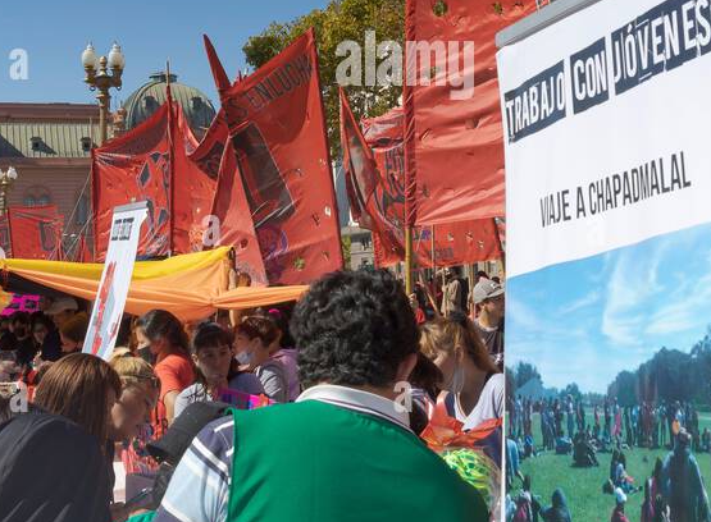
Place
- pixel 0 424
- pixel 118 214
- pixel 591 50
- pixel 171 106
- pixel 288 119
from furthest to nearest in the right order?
pixel 171 106 → pixel 288 119 → pixel 118 214 → pixel 0 424 → pixel 591 50

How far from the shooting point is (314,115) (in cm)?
1158

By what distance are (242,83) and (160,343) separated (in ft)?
16.5

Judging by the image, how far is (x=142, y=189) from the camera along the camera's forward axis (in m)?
16.5

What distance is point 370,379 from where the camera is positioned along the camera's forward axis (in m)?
2.44

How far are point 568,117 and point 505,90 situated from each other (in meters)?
0.36

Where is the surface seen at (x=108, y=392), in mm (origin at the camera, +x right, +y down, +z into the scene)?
(-835, 436, 4031)

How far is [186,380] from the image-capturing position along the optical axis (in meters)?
7.52

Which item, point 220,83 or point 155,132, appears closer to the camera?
point 220,83

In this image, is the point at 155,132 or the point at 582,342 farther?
the point at 155,132

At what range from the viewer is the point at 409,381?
6.35 metres

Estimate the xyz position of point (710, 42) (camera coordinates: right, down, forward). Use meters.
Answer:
(0.65, -0.40, 2.04)

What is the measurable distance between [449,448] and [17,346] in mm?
9998

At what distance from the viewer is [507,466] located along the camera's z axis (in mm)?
2768

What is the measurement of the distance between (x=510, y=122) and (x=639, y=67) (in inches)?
22.5

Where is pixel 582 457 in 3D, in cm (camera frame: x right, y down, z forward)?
(48, 41, 248)

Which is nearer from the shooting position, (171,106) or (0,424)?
(0,424)

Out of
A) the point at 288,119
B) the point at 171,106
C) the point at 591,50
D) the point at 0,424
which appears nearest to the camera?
the point at 591,50

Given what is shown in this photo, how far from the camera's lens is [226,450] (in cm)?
223

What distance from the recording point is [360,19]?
3311 centimetres

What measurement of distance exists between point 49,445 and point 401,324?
0.98 meters

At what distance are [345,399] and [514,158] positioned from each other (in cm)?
80

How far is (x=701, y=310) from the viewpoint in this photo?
211cm
